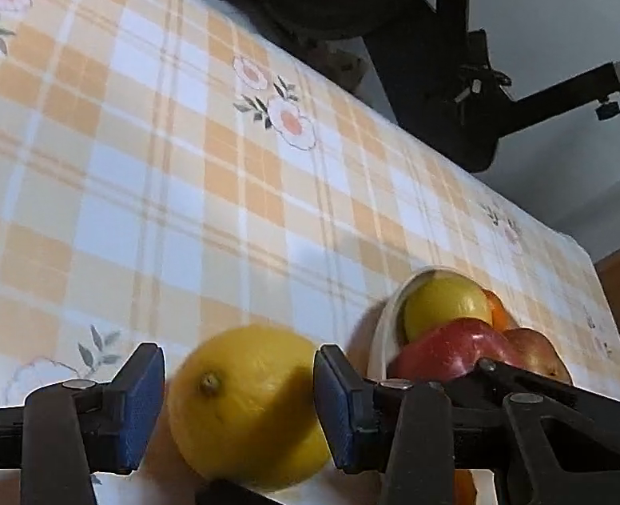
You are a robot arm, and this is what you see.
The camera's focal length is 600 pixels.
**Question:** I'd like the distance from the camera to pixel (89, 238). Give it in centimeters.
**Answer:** It's 21.1cm away.

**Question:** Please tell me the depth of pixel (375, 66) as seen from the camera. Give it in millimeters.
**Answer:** Estimated at 1353mm.

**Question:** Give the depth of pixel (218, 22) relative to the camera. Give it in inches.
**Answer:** 14.0in or so.

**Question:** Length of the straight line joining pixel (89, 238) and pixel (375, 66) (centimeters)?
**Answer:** That's roughly 124.3cm.

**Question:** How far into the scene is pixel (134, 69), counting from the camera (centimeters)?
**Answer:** Roughly 27.5cm from the viewpoint.

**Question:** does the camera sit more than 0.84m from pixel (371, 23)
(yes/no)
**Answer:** Yes

